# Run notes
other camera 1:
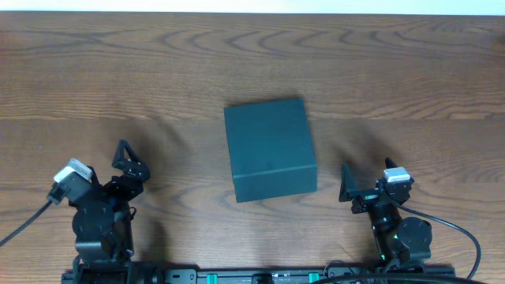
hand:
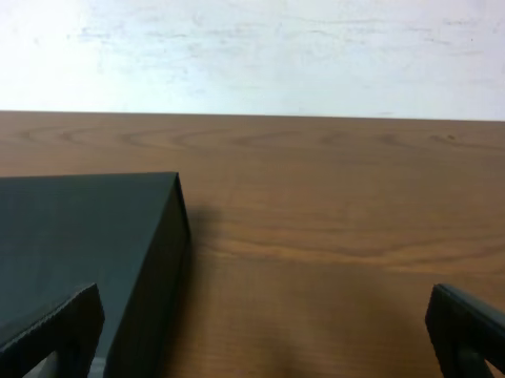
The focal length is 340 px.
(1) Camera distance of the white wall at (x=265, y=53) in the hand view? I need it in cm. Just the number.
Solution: 55.2
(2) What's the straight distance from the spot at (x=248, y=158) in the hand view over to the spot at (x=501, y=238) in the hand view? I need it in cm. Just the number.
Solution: 31.9
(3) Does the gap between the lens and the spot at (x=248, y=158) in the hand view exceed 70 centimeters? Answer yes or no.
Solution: no
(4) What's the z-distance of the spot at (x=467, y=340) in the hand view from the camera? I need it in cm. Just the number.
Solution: 7.6
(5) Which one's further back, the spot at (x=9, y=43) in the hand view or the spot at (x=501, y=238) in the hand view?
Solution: spot at (x=9, y=43) in the hand view
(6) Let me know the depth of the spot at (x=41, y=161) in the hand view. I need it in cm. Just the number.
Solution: 52.1
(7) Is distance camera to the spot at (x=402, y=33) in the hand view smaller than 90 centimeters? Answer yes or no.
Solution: yes
